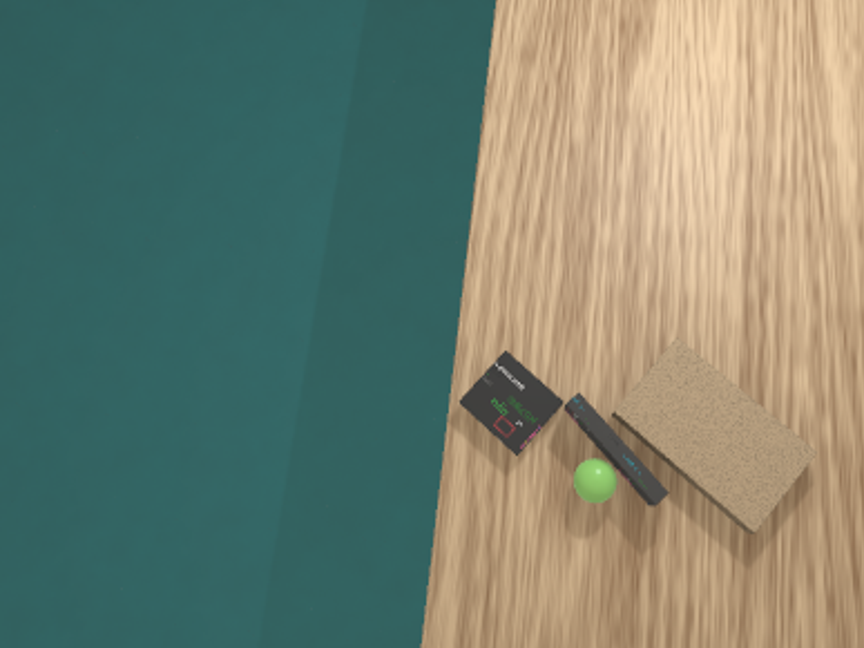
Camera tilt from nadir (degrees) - 14 deg
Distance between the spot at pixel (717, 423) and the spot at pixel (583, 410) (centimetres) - 13.4 cm
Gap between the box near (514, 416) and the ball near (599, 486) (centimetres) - 5.3 cm
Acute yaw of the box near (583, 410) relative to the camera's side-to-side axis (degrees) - 50 deg
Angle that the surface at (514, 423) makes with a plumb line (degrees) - 90 deg
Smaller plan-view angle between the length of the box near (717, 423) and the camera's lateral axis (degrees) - 43 deg
